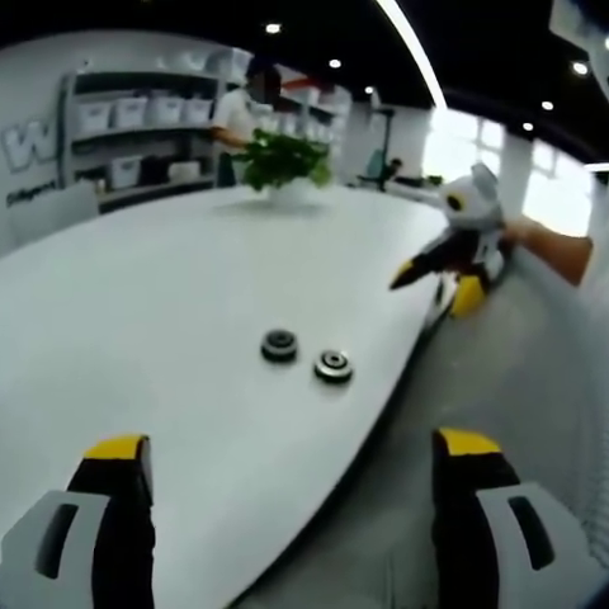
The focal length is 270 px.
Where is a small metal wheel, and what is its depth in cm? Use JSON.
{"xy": [334, 368], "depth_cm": 27.5}
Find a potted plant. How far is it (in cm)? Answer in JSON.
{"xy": [283, 164], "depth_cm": 81.4}
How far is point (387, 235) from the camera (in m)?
0.798
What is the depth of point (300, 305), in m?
0.404
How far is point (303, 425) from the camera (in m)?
0.234
